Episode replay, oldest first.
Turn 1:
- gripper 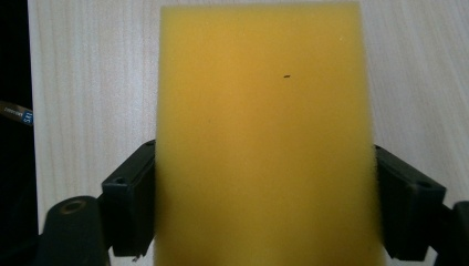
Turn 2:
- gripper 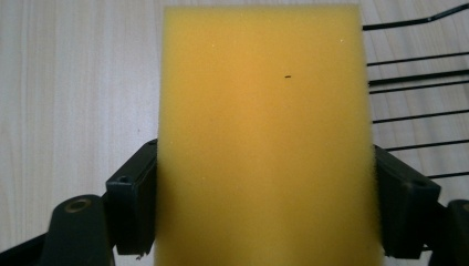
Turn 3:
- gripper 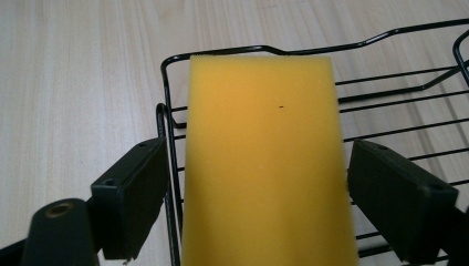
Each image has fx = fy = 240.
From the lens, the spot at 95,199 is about 6.0 centimetres away.
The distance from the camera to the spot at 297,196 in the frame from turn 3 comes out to 10.1 centimetres.
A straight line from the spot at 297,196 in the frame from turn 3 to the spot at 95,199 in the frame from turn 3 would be 7.4 centimetres long.
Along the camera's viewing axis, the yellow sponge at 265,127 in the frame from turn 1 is 6.7 centimetres out.
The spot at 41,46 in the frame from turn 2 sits 19.7 centimetres from the camera.
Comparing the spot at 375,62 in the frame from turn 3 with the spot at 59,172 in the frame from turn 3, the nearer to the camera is the spot at 59,172 in the frame from turn 3.
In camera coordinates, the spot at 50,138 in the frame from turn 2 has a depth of 18.0 centimetres.
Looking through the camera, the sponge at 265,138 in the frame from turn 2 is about 7.5 centimetres away.
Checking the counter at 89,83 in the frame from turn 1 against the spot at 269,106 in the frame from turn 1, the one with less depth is the spot at 269,106 in the frame from turn 1.
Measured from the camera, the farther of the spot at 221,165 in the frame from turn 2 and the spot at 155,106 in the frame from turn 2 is the spot at 155,106 in the frame from turn 2.
